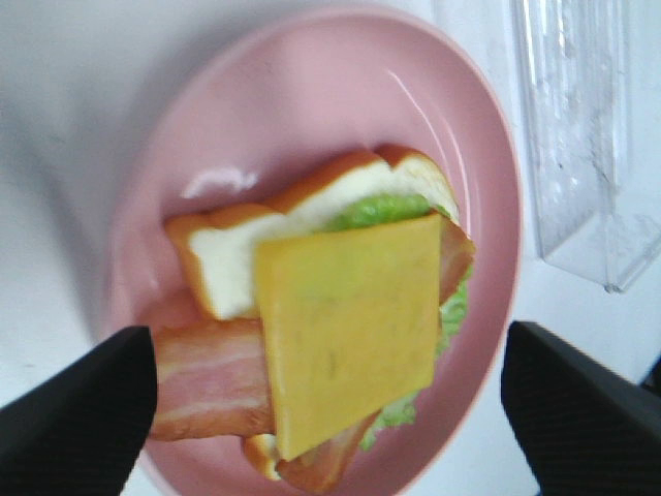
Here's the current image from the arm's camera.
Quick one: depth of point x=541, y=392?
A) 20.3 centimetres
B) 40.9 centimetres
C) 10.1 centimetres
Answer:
C) 10.1 centimetres
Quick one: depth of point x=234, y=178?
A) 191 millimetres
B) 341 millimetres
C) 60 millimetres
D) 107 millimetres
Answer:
A) 191 millimetres
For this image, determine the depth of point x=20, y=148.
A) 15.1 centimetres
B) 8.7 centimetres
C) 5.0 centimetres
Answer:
A) 15.1 centimetres
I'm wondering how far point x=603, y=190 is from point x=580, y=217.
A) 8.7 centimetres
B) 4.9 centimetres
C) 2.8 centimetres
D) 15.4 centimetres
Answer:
A) 8.7 centimetres
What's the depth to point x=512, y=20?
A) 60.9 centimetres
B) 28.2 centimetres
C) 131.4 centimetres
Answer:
B) 28.2 centimetres
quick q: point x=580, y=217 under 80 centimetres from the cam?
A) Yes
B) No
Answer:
A) Yes
